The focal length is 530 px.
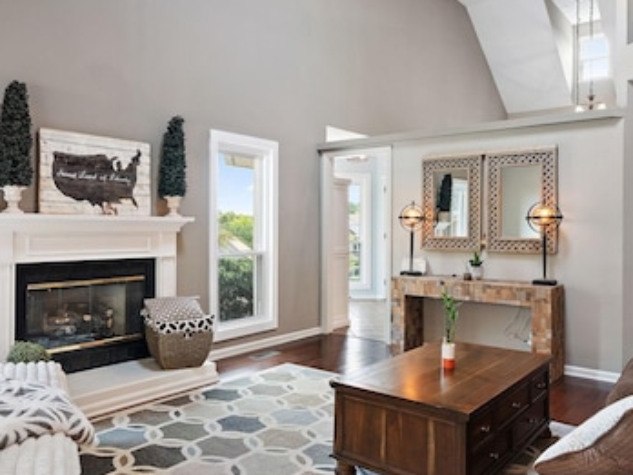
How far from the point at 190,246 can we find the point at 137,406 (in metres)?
1.61

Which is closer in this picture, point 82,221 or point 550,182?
point 82,221

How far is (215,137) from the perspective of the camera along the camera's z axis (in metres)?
4.87

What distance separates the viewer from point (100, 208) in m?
3.96

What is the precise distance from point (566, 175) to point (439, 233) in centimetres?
127

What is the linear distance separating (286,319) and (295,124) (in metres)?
2.08

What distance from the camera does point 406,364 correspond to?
2990mm

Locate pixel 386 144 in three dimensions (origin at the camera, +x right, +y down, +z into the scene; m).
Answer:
(0.73, -0.99, 5.74)

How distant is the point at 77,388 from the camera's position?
11.2ft

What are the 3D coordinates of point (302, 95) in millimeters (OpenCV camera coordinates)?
(-159, -1548, 5819)

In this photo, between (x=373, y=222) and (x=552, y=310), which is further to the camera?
(x=373, y=222)

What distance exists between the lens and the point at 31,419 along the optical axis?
1922 mm

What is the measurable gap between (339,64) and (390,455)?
489 cm

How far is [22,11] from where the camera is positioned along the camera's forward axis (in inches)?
138

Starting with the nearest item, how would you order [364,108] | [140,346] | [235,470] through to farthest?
[235,470] → [140,346] → [364,108]

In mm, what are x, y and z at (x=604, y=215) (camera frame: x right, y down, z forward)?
(2384, -183, 4582)

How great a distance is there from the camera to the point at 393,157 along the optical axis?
18.8ft

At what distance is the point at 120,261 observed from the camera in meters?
4.17

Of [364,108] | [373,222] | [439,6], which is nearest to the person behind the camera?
[364,108]

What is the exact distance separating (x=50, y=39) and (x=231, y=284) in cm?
265

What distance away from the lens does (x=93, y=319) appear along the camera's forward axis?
4.08 metres

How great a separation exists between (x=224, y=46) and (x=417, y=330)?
11.0 ft

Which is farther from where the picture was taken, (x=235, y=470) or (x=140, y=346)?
(x=140, y=346)
